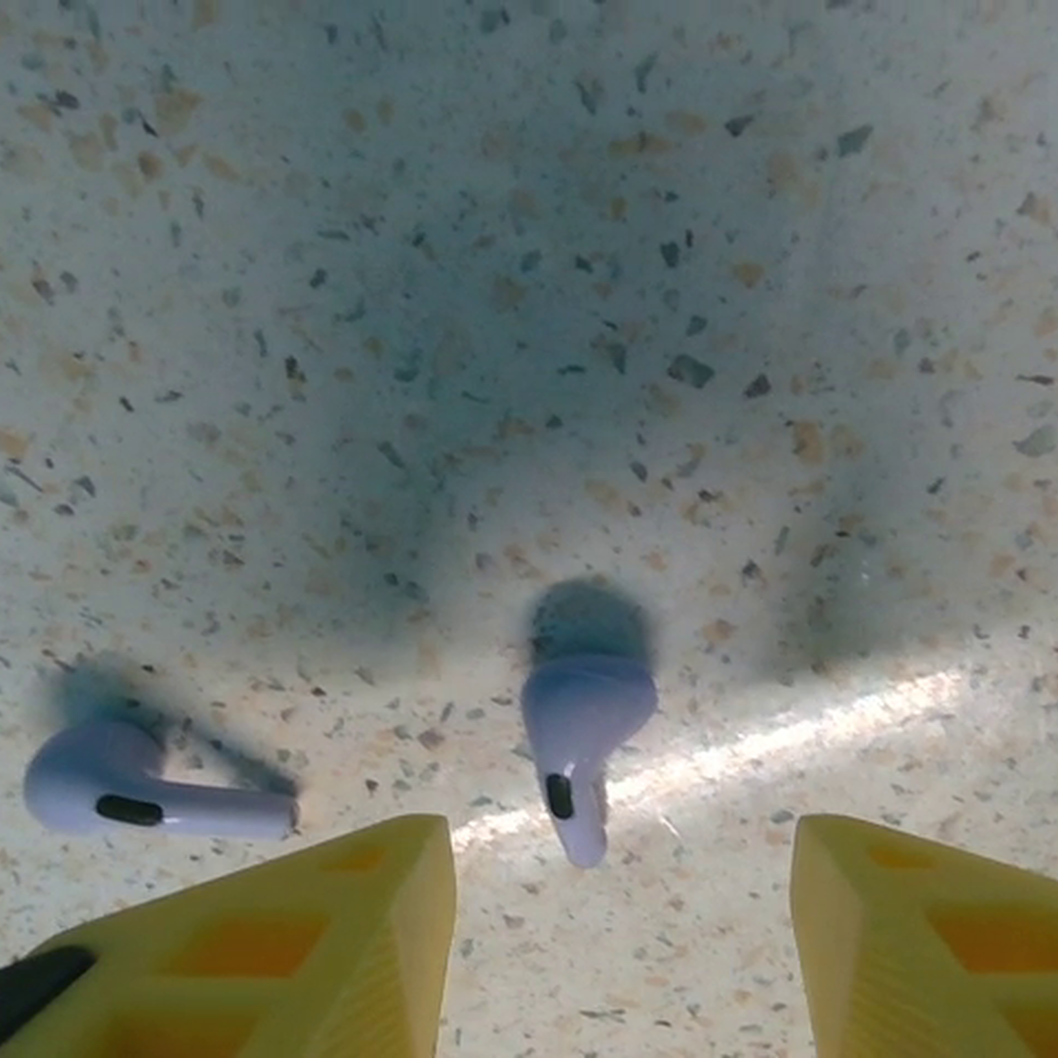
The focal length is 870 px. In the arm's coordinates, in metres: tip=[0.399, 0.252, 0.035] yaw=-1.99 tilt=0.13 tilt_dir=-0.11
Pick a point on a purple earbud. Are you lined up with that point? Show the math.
Purple earbud: pixel (585, 717)
Spot straight below the gripper: (627, 746)
Offset right in the image ≈ -0.005 m
Offset up in the image ≈ 0.011 m
Image right, in the arm's axes = (cos(yaw), sin(yaw)) = (cos(-1.99), sin(-1.99)) = (-0.407, -0.913)
Image up, in the arm's axes = (-sin(yaw), cos(yaw)) = (0.913, -0.407)
Move = offset right × image right + offset up × image up = -0.005 × (-0.407, -0.913) + 0.011 × (0.913, -0.407) = (0.012, 0.000) m
Target = tip + move = (0.399, 0.252) + (0.012, 0.000) = (0.411, 0.252) m
Distance to move = √(0.012² + 0.000²) = 0.012 m
Lined up (within 0.02 m)? 0.012 < 0.02, so yes
